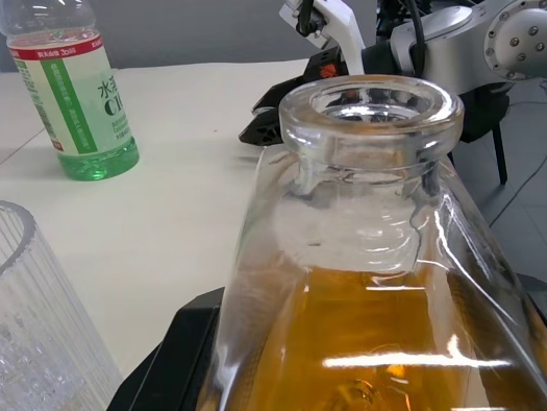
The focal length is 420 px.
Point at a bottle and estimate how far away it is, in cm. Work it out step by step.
Position in the image: (54, 41)
Edge pixels: (32, 98), (107, 64)
Apparent size = sqrt((107 - 32)^2 + (98 - 64)^2) = 82 px
Physical size ≈ 6.1 cm
Depth = focal length * physical size / apparent size = 420 * 6.1 / 82 = 31.2 cm
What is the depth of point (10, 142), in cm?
40.8
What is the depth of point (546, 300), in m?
0.071
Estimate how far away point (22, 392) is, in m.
0.123
